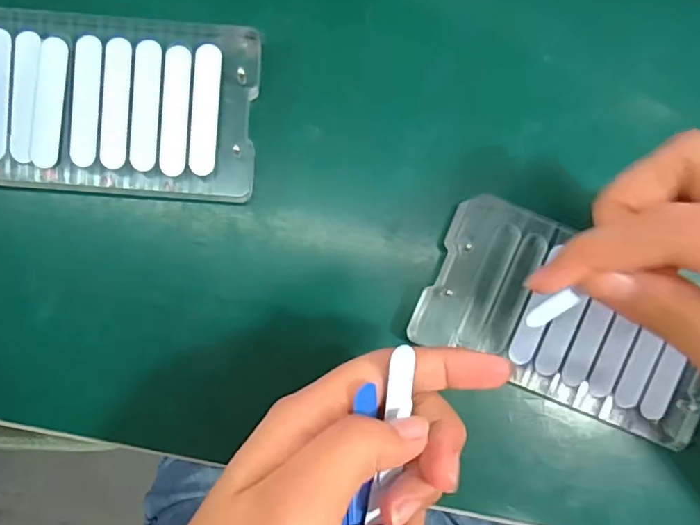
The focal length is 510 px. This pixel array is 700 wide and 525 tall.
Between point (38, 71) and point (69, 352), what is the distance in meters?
0.115

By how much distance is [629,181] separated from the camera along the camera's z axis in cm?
18.1

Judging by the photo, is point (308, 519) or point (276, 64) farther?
point (276, 64)

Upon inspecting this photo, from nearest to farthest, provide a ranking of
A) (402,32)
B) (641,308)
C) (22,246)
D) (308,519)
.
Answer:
(308,519) < (641,308) < (22,246) < (402,32)

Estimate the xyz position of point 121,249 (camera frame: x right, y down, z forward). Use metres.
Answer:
(-0.096, -0.006, 0.205)

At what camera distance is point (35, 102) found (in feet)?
0.638

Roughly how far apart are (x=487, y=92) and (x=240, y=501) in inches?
7.48

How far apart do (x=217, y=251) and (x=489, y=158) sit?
0.403ft

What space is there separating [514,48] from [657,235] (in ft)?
0.378

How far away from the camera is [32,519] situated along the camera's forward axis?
0.895 m

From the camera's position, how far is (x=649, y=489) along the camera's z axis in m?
0.236

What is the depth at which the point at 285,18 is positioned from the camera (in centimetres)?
22.2

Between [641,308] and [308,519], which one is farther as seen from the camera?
[641,308]

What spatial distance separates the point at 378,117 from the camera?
0.747 ft

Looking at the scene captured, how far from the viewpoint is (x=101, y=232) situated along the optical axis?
0.203 m

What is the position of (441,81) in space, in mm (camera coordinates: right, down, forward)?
(37, -76, 232)

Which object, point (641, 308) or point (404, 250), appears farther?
point (404, 250)

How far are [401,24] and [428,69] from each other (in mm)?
22

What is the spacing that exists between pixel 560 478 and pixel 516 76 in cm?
17.3

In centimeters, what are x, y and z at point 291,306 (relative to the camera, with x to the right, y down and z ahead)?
(-2.6, 1.9, 21.8)

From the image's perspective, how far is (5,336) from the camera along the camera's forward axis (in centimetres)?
20.0

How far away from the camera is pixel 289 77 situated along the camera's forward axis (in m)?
0.221

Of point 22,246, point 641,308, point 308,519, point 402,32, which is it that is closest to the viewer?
point 308,519
